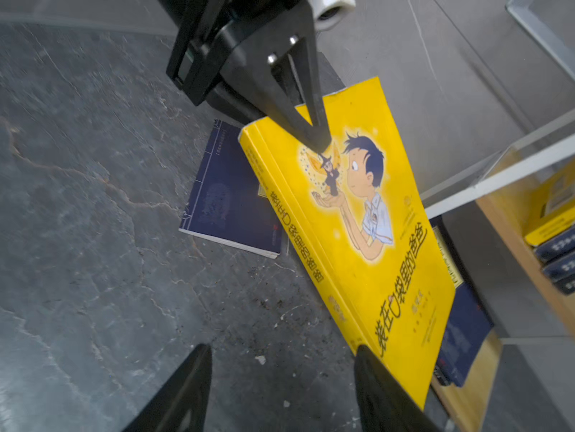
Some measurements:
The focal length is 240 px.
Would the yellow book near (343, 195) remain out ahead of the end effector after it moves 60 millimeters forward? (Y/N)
Y

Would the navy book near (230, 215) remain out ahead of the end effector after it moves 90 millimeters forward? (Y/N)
Y

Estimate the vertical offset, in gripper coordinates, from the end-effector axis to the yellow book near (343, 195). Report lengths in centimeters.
up 2.1

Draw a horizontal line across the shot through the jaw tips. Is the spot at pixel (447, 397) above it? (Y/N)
N

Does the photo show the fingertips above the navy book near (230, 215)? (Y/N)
N

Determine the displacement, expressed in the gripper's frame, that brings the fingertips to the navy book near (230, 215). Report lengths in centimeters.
left 6.6, down 5.4, forward 22.6

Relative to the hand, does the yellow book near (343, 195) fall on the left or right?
right

